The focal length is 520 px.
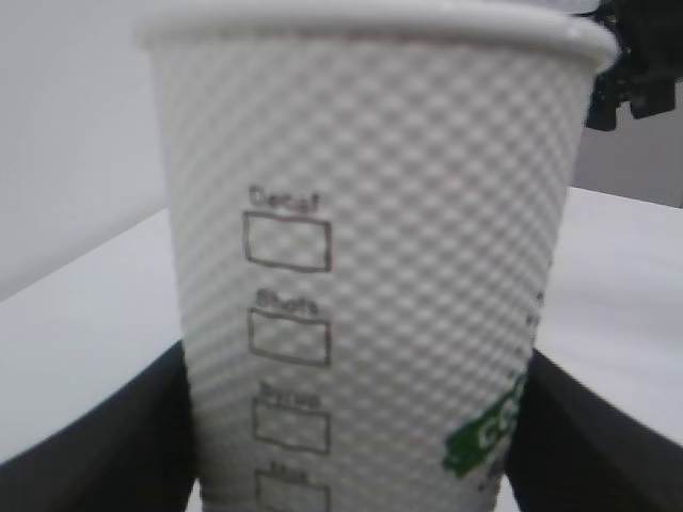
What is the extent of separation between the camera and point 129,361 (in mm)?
360

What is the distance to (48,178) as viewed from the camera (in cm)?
45.5

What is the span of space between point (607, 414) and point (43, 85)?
1.558ft

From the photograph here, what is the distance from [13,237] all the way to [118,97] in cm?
16.4

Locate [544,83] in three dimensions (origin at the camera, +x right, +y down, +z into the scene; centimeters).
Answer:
(2.4, -1.8, 6.2)

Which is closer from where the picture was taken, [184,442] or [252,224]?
[252,224]

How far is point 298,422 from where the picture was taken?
0.075 m

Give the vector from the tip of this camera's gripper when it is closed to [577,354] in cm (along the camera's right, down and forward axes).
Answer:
(17.2, 5.4, 27.1)

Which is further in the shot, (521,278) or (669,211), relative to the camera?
(669,211)

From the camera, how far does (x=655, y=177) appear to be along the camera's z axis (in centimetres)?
132.8

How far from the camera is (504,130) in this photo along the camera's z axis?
62 millimetres

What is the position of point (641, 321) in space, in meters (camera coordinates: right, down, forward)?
(0.243, 0.067, 0.430)

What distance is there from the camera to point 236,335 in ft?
0.245

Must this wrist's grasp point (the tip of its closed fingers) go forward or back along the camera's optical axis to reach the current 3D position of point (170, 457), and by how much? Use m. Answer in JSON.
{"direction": "back", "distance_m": 0.024}

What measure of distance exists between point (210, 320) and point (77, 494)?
0.026 meters

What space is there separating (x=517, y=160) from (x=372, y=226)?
1.9 cm

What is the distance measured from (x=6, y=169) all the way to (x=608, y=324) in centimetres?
49.3

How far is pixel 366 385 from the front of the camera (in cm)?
7.1

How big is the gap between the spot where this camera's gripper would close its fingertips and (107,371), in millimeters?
284

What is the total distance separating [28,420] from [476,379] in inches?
12.80

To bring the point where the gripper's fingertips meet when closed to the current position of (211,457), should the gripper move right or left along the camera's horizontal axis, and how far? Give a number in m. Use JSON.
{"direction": "left", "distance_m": 0.024}

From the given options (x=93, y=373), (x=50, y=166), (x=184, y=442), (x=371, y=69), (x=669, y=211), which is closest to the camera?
(x=371, y=69)

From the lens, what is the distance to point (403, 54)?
5.6 centimetres

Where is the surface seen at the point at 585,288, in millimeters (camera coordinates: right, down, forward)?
(216, 44, 469)

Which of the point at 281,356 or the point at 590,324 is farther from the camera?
the point at 590,324

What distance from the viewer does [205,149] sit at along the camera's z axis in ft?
0.220

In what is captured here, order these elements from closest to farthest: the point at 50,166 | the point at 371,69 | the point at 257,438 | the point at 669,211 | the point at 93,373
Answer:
the point at 371,69 < the point at 257,438 < the point at 93,373 < the point at 50,166 < the point at 669,211
